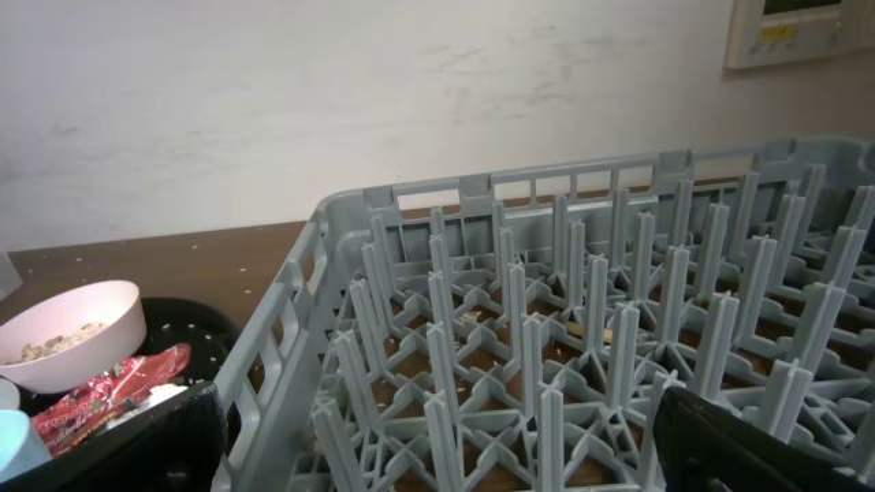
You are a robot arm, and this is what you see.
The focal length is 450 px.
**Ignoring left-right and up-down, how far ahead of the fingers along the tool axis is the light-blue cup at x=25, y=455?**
Along the gripper's pointing direction, the light-blue cup at x=25, y=455 lies ahead of the fingertips by 8.3 cm.

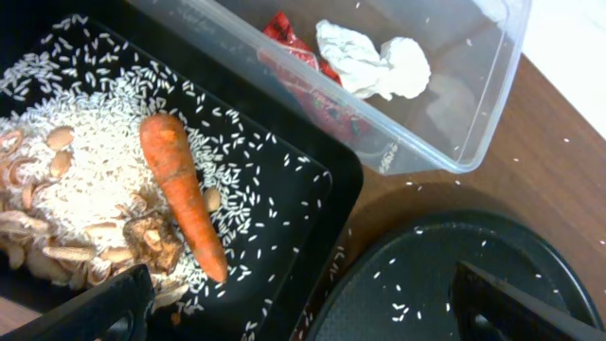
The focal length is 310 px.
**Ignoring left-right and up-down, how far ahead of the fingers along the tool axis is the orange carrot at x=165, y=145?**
Along the gripper's pointing direction, the orange carrot at x=165, y=145 lies ahead of the fingertips by 12.5 cm.

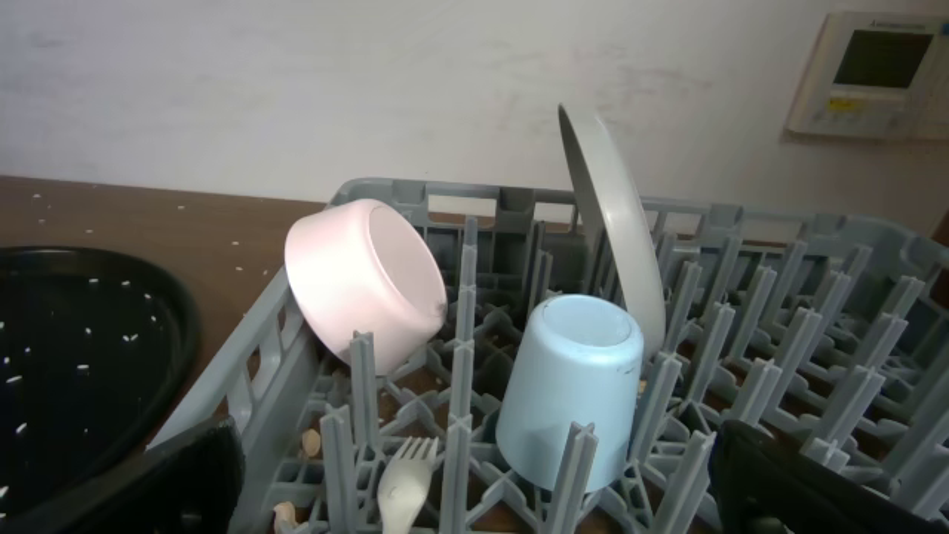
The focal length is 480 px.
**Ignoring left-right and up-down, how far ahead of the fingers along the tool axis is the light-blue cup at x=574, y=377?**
Along the gripper's pointing direction, the light-blue cup at x=574, y=377 lies ahead of the fingertips by 11.0 cm.

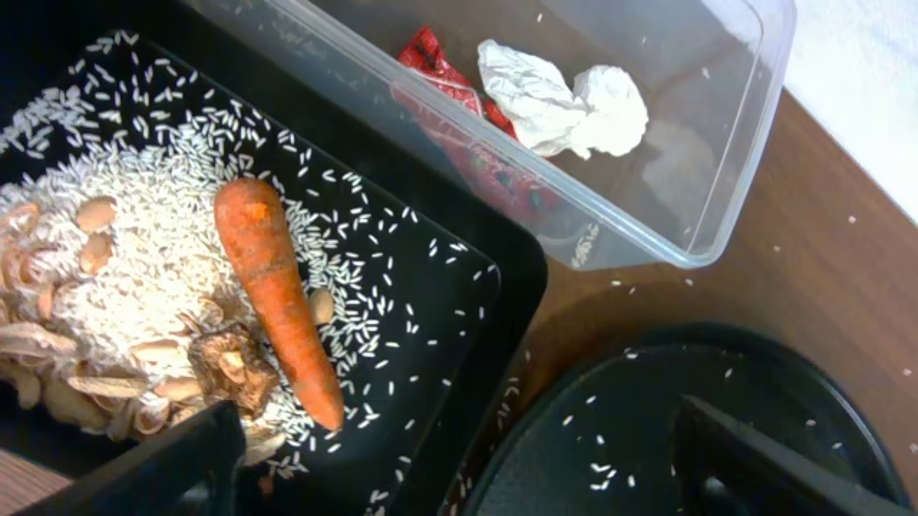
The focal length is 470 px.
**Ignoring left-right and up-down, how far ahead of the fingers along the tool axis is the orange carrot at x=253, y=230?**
Along the gripper's pointing direction, the orange carrot at x=253, y=230 lies ahead of the fingertips by 12.7 cm.

